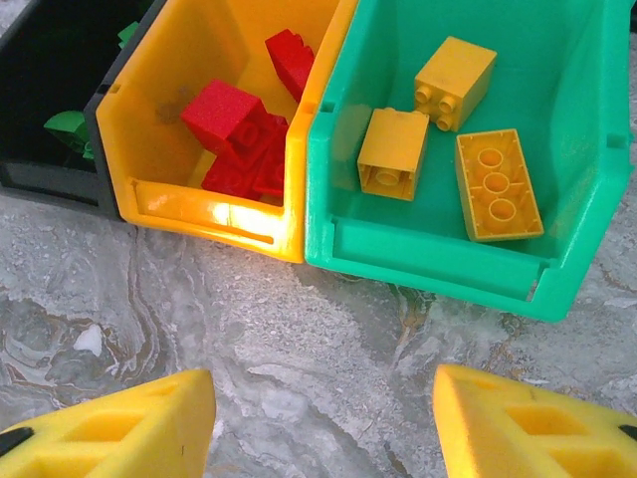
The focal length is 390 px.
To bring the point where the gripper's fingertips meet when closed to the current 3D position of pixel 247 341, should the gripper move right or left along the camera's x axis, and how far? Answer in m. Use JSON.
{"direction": "left", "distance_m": 0.042}

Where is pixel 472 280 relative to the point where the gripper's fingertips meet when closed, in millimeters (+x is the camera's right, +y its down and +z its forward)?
(67, -17, 80)

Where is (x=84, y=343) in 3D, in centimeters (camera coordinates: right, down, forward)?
(-14.9, 6.5, 24.3)

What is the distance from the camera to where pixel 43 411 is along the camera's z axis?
23.0 centimetres

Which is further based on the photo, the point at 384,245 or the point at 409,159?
the point at 409,159

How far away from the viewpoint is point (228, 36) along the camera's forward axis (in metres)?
0.282

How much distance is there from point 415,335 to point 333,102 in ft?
0.404

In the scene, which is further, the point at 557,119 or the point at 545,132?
the point at 545,132

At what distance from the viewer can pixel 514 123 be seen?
238 millimetres

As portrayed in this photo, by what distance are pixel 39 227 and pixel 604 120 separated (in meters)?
0.354

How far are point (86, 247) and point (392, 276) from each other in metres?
0.220

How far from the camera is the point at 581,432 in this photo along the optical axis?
0.063m

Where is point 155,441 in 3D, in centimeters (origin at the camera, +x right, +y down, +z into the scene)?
(-2.7, 3.3, 6.3)

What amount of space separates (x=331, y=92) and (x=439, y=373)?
133mm

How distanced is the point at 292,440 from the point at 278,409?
0.016 m

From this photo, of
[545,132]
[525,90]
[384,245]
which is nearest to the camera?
[384,245]

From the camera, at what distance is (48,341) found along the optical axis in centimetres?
25.0

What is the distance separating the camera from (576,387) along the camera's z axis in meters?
0.178

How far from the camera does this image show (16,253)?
28.6cm

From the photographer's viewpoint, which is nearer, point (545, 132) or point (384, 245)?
point (384, 245)

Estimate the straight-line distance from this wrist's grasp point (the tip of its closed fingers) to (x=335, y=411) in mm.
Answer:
115

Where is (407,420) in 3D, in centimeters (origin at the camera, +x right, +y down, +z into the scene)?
(4.3, 8.8, 18.8)

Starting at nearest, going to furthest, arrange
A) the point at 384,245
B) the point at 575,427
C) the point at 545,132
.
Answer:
the point at 575,427
the point at 384,245
the point at 545,132

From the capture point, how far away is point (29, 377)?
0.242 m

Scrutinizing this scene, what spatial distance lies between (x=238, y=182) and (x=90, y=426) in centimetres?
17.9

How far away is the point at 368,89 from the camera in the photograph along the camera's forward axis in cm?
20.9

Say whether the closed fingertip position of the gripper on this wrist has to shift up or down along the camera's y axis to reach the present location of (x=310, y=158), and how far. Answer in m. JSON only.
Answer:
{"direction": "up", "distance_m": 0.071}
